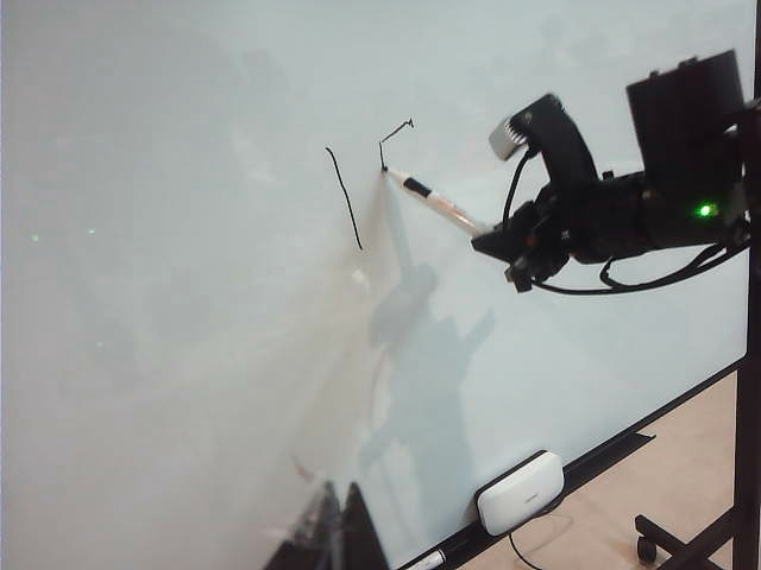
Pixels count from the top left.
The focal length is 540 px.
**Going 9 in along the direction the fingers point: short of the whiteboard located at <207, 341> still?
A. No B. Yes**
B. Yes

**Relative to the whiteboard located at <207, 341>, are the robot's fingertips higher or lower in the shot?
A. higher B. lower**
B. lower

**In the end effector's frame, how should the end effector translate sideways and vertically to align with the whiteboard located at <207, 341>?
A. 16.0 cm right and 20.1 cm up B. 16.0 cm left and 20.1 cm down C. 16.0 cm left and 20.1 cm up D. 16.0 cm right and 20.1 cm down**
B. 16.0 cm left and 20.1 cm down

